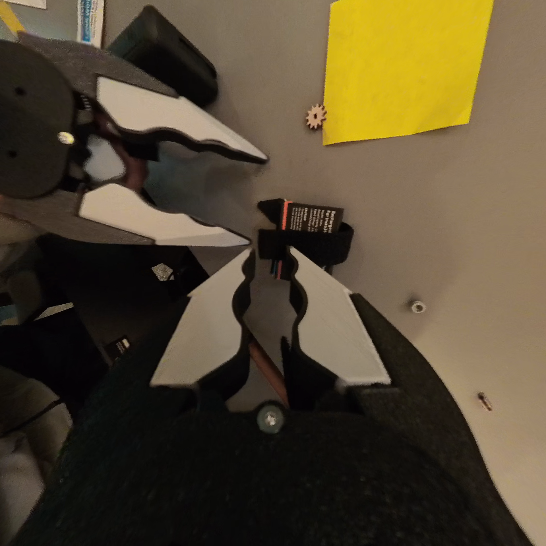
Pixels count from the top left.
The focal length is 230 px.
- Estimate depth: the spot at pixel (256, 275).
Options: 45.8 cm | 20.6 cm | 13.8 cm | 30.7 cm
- 20.6 cm
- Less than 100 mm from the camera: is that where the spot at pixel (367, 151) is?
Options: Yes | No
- No
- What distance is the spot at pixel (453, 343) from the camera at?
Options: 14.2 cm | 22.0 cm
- 14.2 cm
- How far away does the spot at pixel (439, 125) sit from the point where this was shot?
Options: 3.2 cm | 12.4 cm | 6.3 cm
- 12.4 cm
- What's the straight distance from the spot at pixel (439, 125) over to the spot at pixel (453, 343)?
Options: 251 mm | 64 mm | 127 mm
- 127 mm
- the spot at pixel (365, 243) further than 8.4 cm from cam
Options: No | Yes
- Yes
